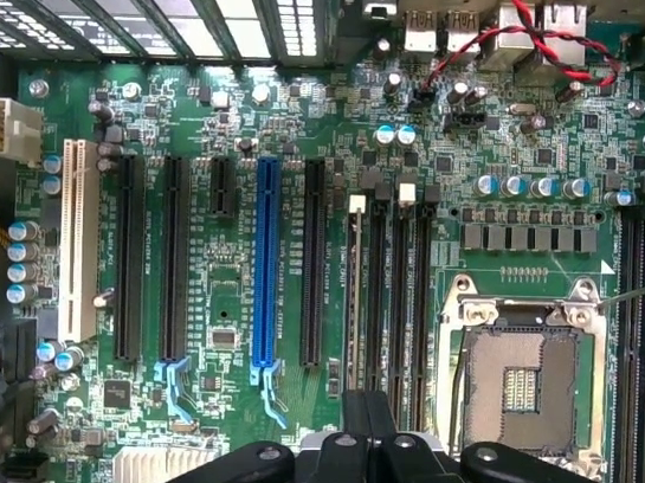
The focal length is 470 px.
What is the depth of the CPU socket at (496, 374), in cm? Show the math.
Real size ≈ 7.8 cm
Endpoints: (437, 373), (605, 378)
Size in pixels = √((605 − 437)² + (378 − 373)²) = 168 px
Depth = focal length × real size ÷ size in pixels = 470 × 7.8 ÷ 168 = 21.8 cm
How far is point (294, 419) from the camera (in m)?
0.21
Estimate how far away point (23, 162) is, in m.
0.21
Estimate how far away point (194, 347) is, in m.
0.21
